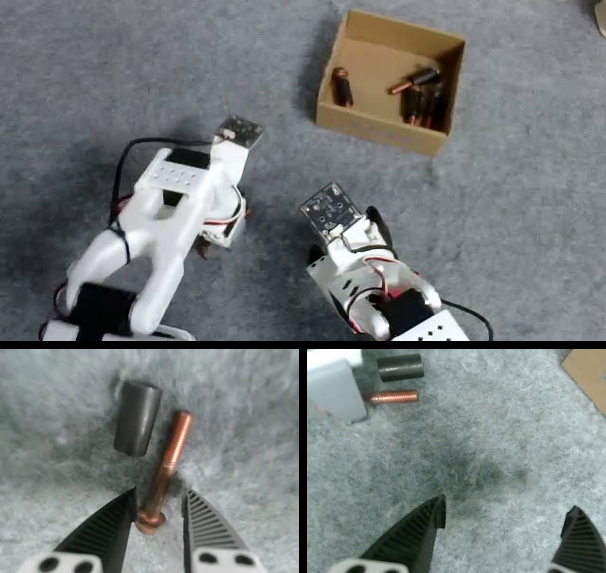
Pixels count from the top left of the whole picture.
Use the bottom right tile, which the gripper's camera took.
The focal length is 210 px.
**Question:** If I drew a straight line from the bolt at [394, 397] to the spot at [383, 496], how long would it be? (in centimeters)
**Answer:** about 7.6 centimeters

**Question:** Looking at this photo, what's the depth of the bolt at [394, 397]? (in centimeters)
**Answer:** about 16.3 centimeters

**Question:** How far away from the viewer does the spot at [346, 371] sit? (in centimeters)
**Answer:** about 9.8 centimeters

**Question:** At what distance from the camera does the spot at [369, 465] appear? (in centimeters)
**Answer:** about 15.4 centimeters

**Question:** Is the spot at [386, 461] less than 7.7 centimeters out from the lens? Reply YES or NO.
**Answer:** NO

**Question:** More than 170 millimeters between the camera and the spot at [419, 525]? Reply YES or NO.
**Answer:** NO

